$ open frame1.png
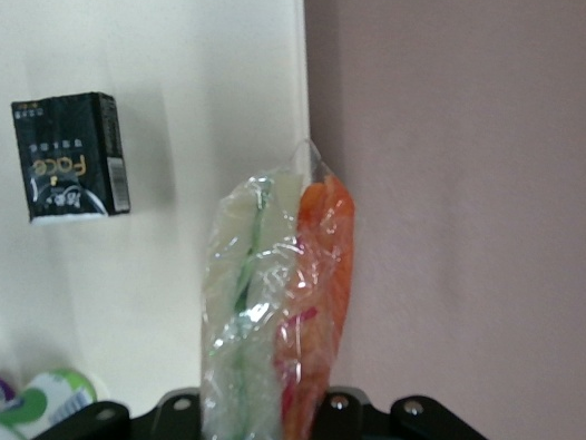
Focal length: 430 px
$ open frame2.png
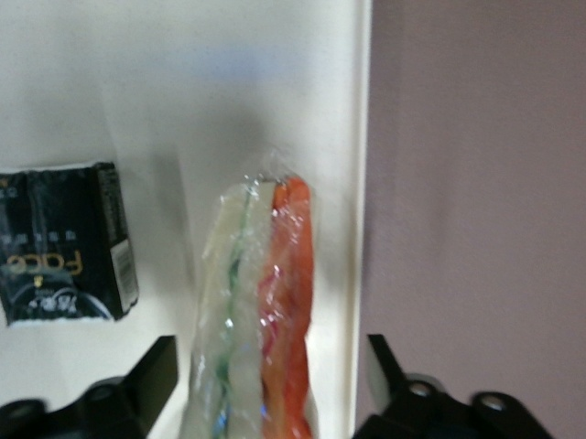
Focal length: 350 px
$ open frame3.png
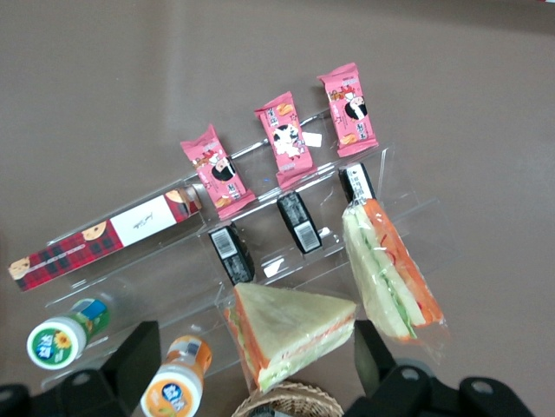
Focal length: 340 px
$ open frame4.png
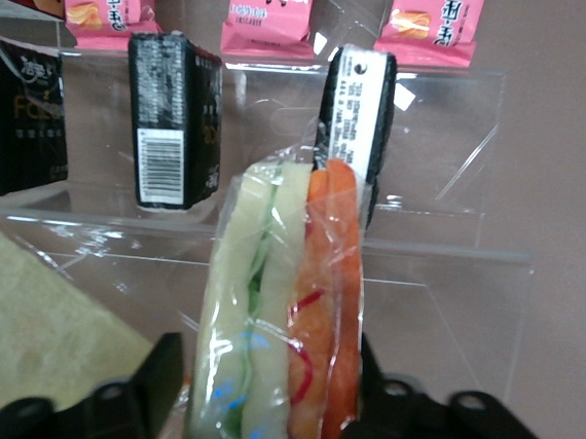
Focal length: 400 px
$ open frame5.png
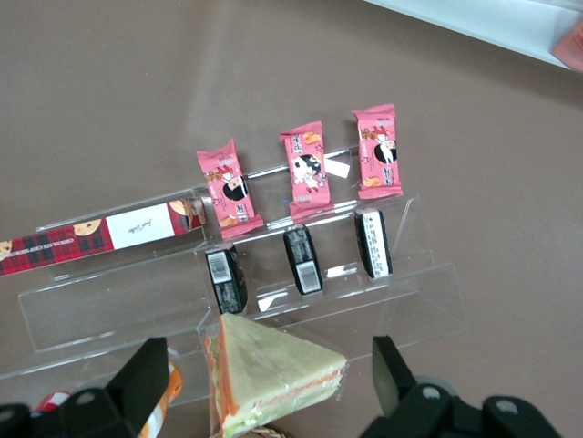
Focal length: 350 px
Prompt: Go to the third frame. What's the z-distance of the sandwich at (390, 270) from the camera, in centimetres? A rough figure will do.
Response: 33

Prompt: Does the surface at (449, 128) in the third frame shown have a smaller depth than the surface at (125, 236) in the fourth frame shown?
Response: no

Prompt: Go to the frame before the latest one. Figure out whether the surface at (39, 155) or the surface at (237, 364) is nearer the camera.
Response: surface at (237, 364)

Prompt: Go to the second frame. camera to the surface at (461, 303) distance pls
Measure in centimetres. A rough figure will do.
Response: 20

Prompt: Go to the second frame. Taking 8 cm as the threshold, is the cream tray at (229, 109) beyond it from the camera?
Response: yes

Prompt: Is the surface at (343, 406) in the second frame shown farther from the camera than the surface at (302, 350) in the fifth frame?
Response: no

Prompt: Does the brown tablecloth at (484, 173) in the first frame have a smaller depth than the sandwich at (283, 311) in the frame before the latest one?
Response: no

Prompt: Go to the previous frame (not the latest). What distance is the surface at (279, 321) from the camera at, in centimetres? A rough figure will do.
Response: 12

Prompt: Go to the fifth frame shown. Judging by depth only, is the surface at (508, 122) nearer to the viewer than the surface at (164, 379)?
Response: no

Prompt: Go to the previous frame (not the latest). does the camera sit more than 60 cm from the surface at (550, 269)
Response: no

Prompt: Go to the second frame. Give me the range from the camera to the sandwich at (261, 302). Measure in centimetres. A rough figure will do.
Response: 14

